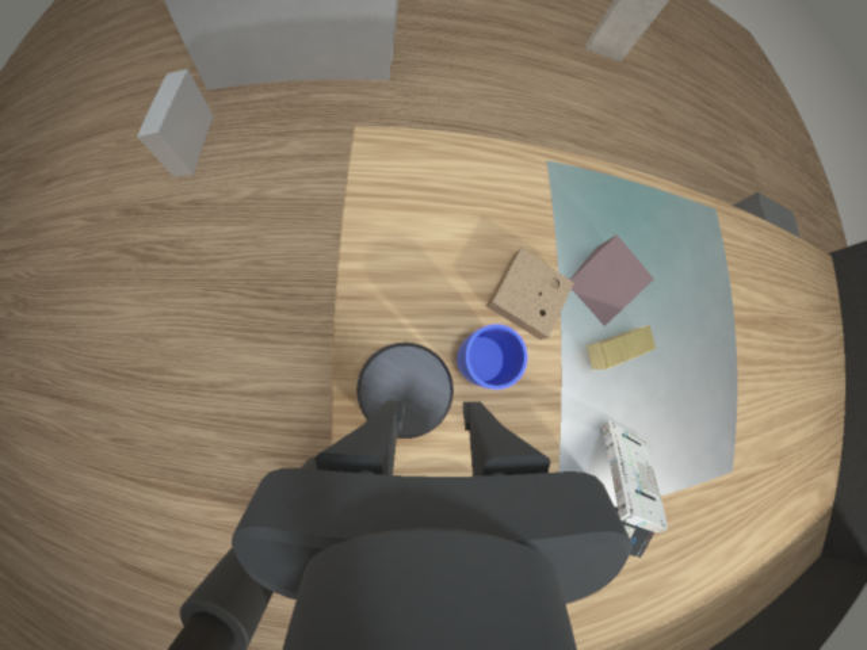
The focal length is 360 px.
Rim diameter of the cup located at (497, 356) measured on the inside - 4.9 cm
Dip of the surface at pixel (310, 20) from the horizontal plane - 90 degrees
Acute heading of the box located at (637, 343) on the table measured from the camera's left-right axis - 15 degrees
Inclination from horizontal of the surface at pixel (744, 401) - 0 degrees
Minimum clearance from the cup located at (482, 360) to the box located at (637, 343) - 9.6 cm
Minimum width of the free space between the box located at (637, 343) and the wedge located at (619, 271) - 1.3 cm
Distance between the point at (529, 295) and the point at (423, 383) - 13.5 cm
